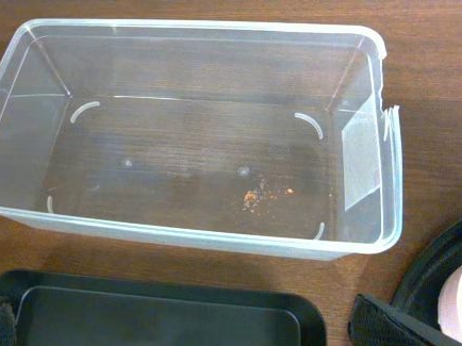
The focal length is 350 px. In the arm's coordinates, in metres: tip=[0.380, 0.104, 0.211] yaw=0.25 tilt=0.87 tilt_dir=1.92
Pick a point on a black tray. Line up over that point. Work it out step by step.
Black tray: at (106, 330)
Spot straight below the gripper: (212, 331)
Error right in the image ~ -0.091 m
Error up in the image ~ 0.000 m
Image right, in the arm's axes = (cos(yaw), sin(yaw)) = (cos(0.25), sin(0.25)) = (0.969, 0.247)
Image up, in the arm's axes = (-sin(yaw), cos(yaw)) = (-0.247, 0.969)
Move = error right * image right + error up * image up = -0.091 * (0.969, 0.247) + 0.000 * (-0.247, 0.969) = (-0.088, -0.022) m
Target = tip + move = (0.380, 0.104) + (-0.088, -0.022) = (0.292, 0.082) m
Distance to move = sqrt((-0.088)**2 + (-0.022)**2) = 0.091 m
Lined up before moving (within 0.02 m)? 0.091 >= 0.02, so no
